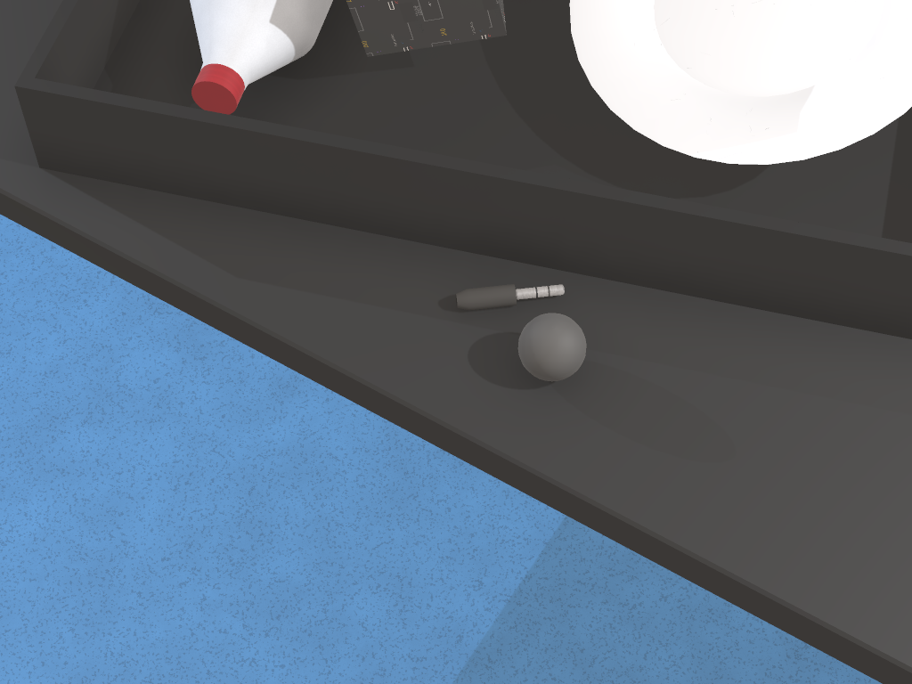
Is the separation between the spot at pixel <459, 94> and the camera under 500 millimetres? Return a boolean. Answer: false
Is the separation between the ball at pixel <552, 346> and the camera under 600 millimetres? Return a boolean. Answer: false
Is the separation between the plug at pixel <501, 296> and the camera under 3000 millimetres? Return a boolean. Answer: true
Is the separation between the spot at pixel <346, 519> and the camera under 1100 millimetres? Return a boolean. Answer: false
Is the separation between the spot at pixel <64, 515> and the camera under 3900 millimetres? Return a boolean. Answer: true
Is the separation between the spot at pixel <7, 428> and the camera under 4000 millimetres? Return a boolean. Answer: true
